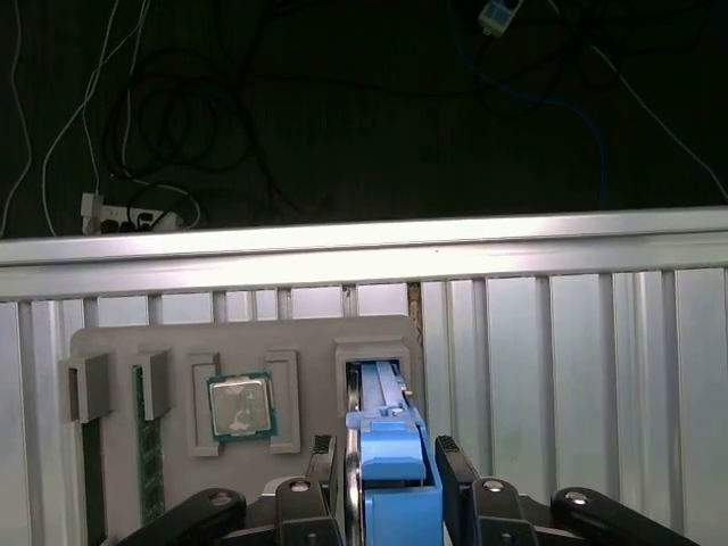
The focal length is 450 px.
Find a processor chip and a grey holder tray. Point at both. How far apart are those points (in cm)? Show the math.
Processor chip: at (240, 407), depth ~ 25.6 cm
Grey holder tray: at (307, 336), depth ~ 26.8 cm
Gap in the image plane ~ 5.4 cm
Depth gap = 26.8 - 25.6 = 1.2 cm
Distance = sqrt(gap in the image plane**2 + depth gap**2) = sqrt(5.4**2 + 1.2**2) = 5.5 cm
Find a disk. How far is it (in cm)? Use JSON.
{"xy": [391, 465], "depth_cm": 11.8}
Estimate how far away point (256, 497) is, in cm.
26.9
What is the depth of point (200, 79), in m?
1.10
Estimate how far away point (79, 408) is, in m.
0.24
